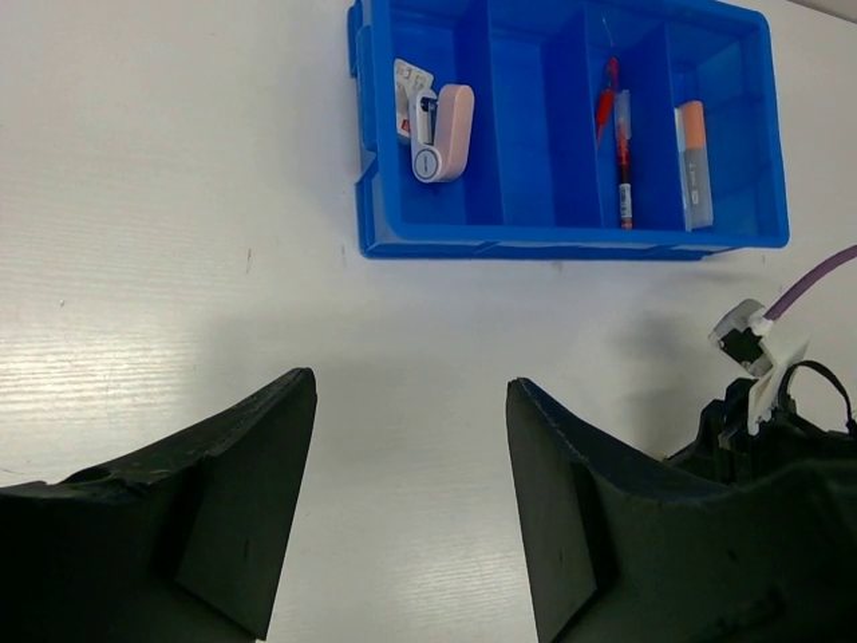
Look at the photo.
How far away is the blue tray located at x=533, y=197 from the hand's fingertips, in mm? 322 mm
